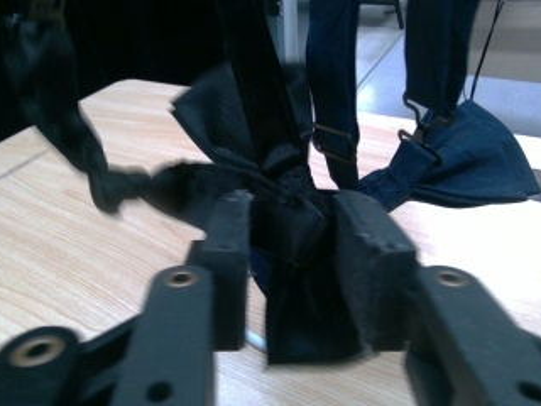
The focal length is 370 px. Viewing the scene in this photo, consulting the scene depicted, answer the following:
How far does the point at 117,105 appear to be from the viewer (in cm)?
48.5

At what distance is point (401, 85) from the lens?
6.694 feet

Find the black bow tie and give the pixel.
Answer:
(288, 279)

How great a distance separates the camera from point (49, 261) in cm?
27.2

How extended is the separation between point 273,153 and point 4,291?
254 millimetres

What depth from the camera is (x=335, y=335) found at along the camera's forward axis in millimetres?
96

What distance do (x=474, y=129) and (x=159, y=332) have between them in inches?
5.51

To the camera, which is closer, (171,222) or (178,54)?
(171,222)

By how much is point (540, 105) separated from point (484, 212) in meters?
1.860

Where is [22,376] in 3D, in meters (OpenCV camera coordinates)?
(-0.035, 0.025, 0.051)

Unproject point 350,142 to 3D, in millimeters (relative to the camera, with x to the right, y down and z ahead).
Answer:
(21, -16, 99)

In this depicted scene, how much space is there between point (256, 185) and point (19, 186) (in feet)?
1.132

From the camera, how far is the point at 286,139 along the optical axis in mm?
98

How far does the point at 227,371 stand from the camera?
20.1 cm

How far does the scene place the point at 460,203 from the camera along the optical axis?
0.466 ft

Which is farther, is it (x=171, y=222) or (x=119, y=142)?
(x=119, y=142)

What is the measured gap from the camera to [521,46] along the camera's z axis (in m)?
1.151

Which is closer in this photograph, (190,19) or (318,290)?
(318,290)
